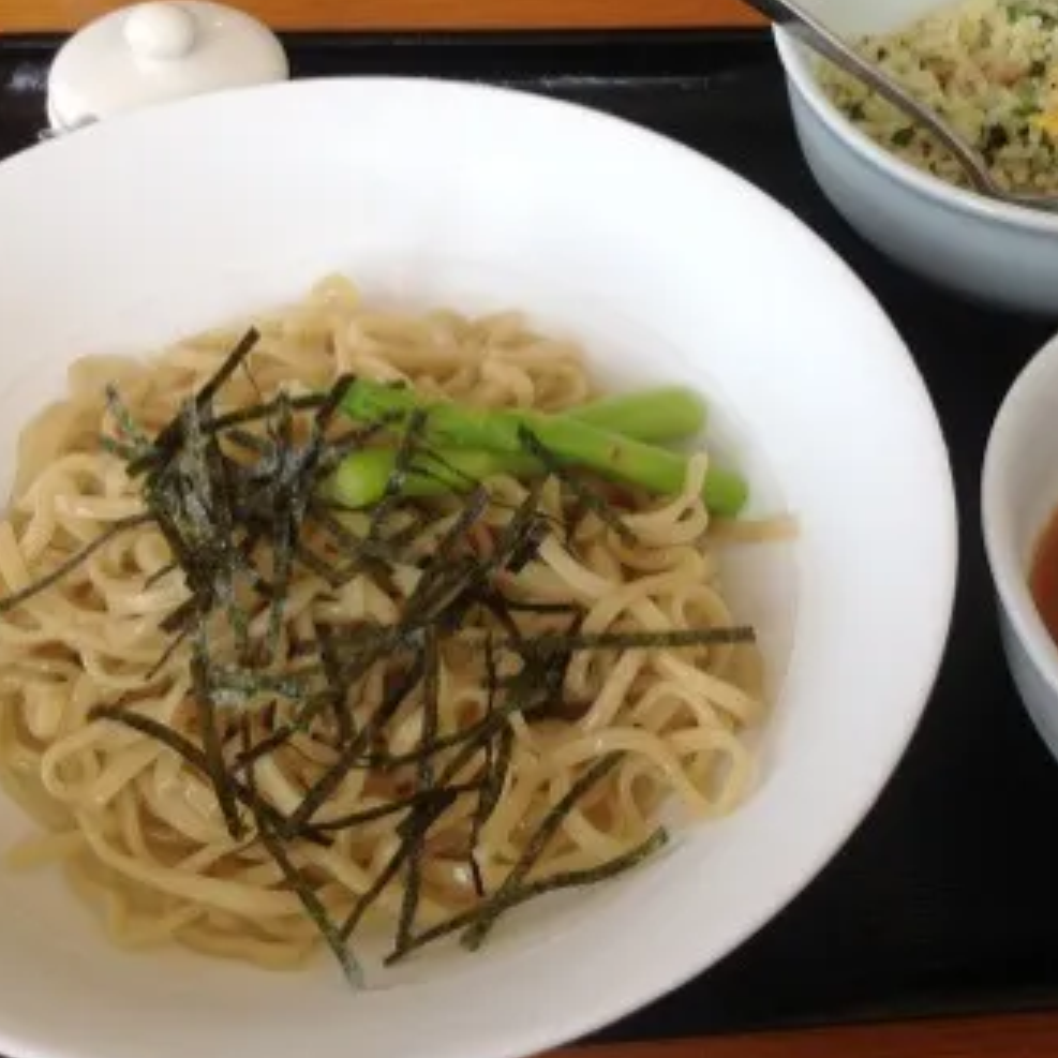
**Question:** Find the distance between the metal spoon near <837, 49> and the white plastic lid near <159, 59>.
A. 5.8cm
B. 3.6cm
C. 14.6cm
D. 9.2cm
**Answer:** C. 14.6cm

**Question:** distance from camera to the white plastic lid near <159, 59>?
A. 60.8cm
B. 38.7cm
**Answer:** A. 60.8cm

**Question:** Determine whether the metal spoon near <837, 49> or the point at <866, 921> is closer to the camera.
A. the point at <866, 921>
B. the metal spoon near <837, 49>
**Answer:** A. the point at <866, 921>

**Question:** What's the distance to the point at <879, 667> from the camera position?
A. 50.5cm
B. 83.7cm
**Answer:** A. 50.5cm

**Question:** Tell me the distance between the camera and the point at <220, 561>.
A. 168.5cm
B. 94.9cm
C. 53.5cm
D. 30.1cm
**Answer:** C. 53.5cm

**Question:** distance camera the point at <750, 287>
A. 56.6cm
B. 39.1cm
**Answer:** A. 56.6cm

